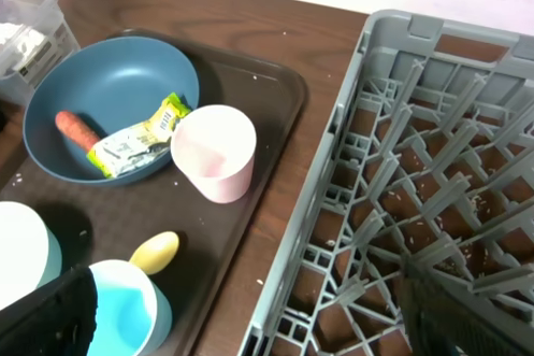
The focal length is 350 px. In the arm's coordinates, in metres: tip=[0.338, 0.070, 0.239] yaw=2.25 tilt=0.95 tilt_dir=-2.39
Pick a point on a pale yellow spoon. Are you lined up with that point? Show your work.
Pale yellow spoon: at (154, 254)
Going straight down, the gripper lands at: (265, 335)
Error right in the image: about -0.109 m
Error up in the image: about 0.077 m
Image right, in the arm's axes = (cos(yaw), sin(yaw)) = (cos(2.25), sin(2.25)) = (-0.628, 0.778)
Image up, in the arm's axes = (-sin(yaw), cos(yaw)) = (-0.778, -0.628)
Move = error right * image right + error up * image up = -0.109 * (-0.628, 0.778) + 0.077 * (-0.778, -0.628) = (0.009, -0.133) m
Target = tip + move = (0.338, 0.070) + (0.009, -0.133) = (0.347, -0.063) m
Length of the move = sqrt(0.009^2 + (-0.133)^2) = 0.133 m
Lined up (within 0.02 m)? 0.133 >= 0.02, so no
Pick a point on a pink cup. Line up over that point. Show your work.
Pink cup: at (214, 137)
Going straight down, the gripper lands at: (265, 335)
Error right in the image: about -0.046 m
Error up in the image: about 0.179 m
Image right, in the arm's axes = (cos(yaw), sin(yaw)) = (cos(2.25), sin(2.25)) = (-0.628, 0.778)
Image up, in the arm's axes = (-sin(yaw), cos(yaw)) = (-0.778, -0.628)
Move = error right * image right + error up * image up = -0.046 * (-0.628, 0.778) + 0.179 * (-0.778, -0.628) = (-0.110, -0.148) m
Target = tip + move = (0.338, 0.070) + (-0.110, -0.148) = (0.228, -0.078) m
Length of the move = sqrt((-0.110)^2 + (-0.148)^2) = 0.184 m
Lined up before the move (within 0.02 m)? 0.184 >= 0.02, so no
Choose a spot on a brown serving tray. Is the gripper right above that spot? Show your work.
Brown serving tray: at (123, 214)
Going straight down, the gripper lands at: (265, 335)
Error right in the image: about -0.153 m
Error up in the image: about 0.124 m
Image right, in the arm's axes = (cos(yaw), sin(yaw)) = (cos(2.25), sin(2.25)) = (-0.628, 0.778)
Image up, in the arm's axes = (-sin(yaw), cos(yaw)) = (-0.778, -0.628)
Move = error right * image right + error up * image up = -0.153 * (-0.628, 0.778) + 0.124 * (-0.778, -0.628) = (0.000, -0.197) m
Target = tip + move = (0.338, 0.070) + (0.000, -0.197) = (0.338, -0.127) m
Length of the move = sqrt(0.000^2 + (-0.197)^2) = 0.197 m
Lined up (within 0.02 m)? 0.197 >= 0.02, so no
